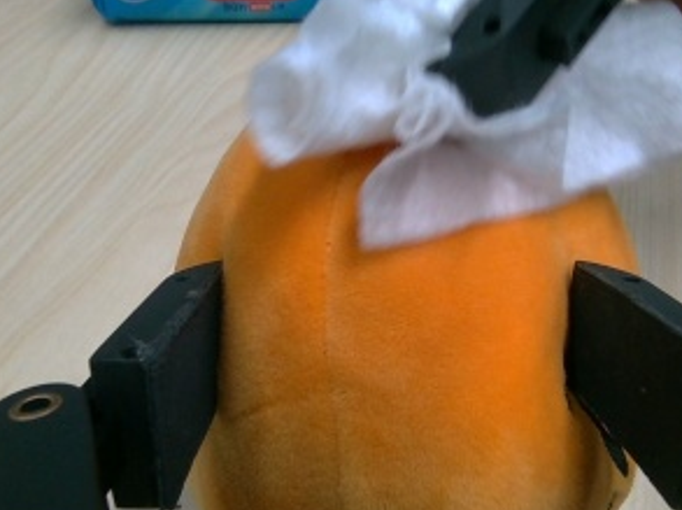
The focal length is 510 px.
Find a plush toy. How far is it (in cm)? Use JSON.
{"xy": [403, 429], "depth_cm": 7.2}
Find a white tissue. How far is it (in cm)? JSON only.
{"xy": [627, 110], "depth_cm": 9.7}
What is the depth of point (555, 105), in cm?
8.9
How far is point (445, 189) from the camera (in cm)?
8.7
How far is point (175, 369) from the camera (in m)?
0.07
